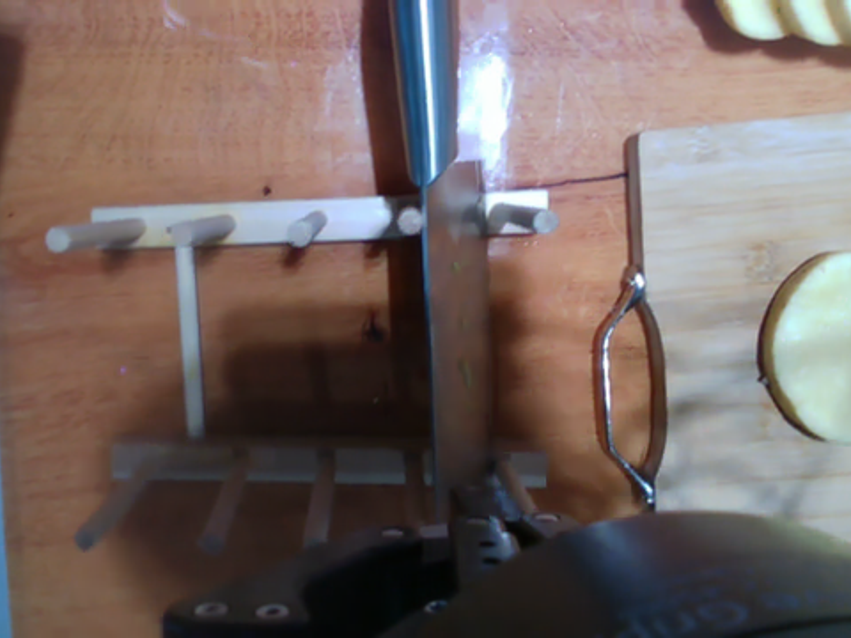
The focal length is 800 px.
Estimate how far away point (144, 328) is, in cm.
39.8
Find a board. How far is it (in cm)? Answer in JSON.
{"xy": [761, 194], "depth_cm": 36.1}
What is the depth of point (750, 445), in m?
0.377
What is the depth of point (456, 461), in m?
0.323
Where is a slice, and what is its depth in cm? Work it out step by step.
Pixel: (832, 326)
Edge pixels: (830, 254), (830, 440)
Span in the image = 440 - 254 = 186 px
Actual span ≈ 8.3 cm
Depth = focal length × actual span / span in the image = 800 × 8.3 / 186 = 35.7 cm
